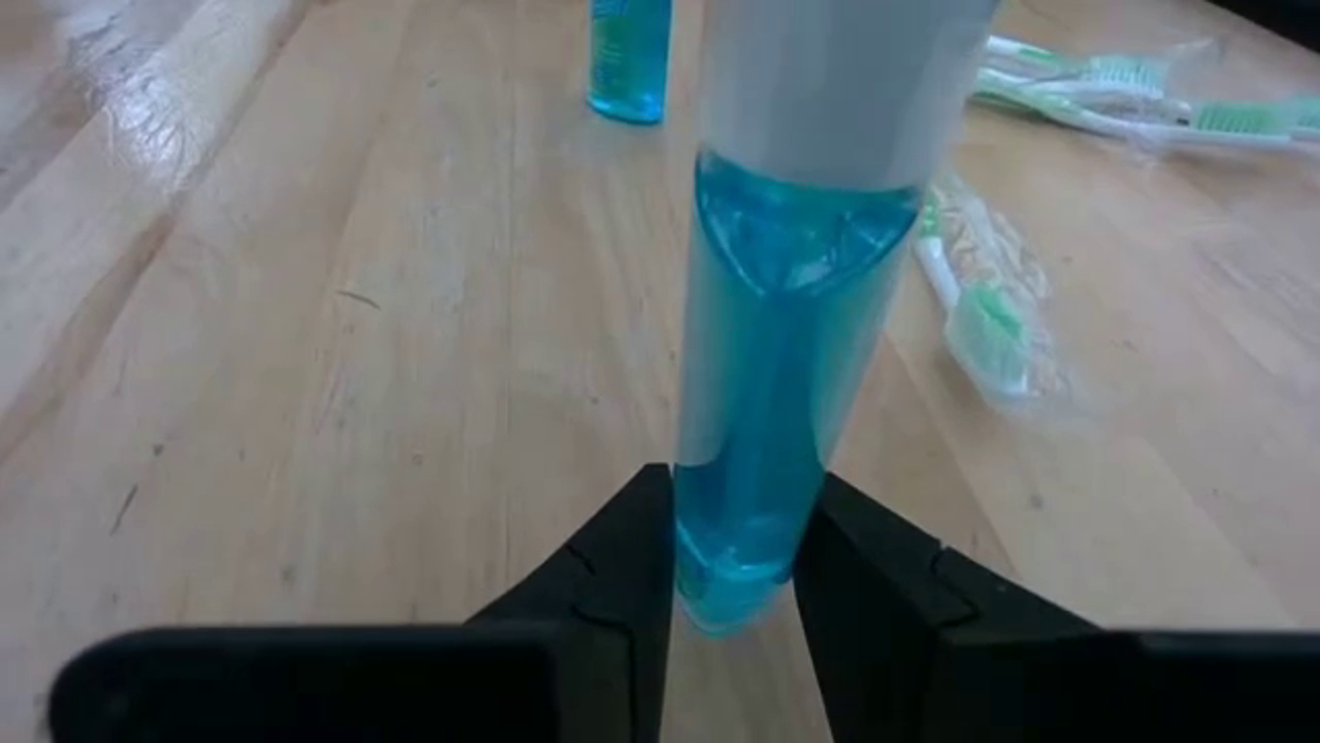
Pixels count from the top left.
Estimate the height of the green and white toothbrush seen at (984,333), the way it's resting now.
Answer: 16 mm
